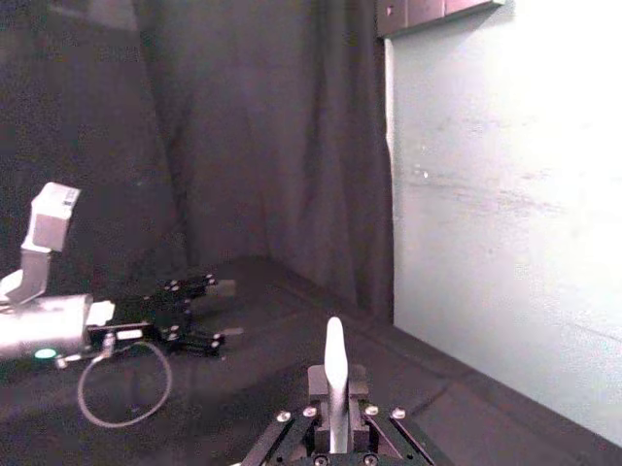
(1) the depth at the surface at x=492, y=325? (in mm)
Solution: 775 mm
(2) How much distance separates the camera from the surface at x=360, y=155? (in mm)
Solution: 885 mm
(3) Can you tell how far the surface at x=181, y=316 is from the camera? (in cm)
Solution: 39.9 cm
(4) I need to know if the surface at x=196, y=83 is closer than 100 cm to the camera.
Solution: Yep
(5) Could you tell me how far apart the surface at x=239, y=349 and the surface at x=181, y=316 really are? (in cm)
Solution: 16.9 cm
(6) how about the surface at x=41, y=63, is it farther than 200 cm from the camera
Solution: Nope
